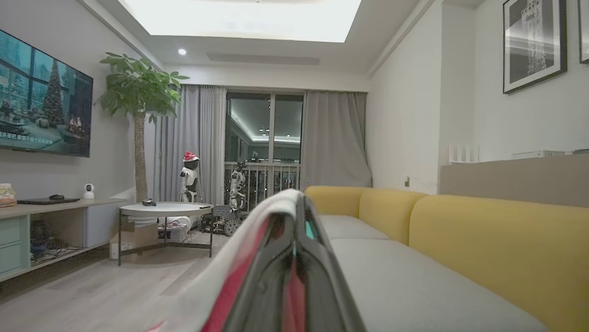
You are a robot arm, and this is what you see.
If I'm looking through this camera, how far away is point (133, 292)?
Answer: about 175.3 centimeters
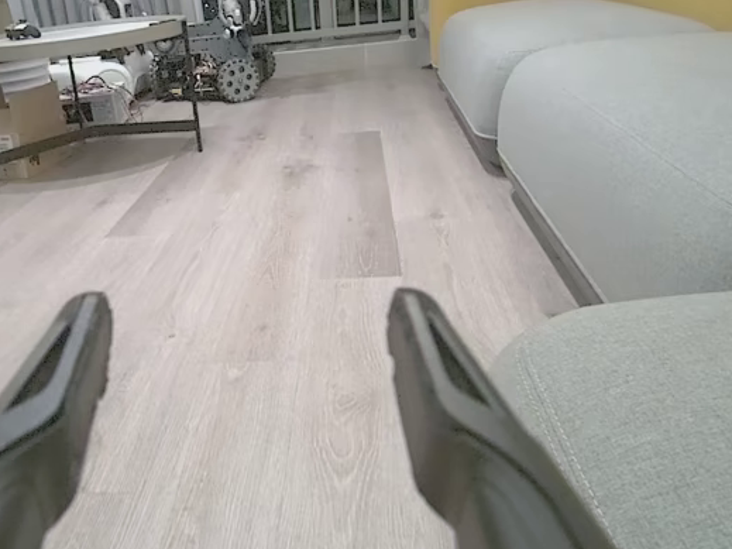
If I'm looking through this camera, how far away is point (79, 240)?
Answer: about 171.4 centimeters
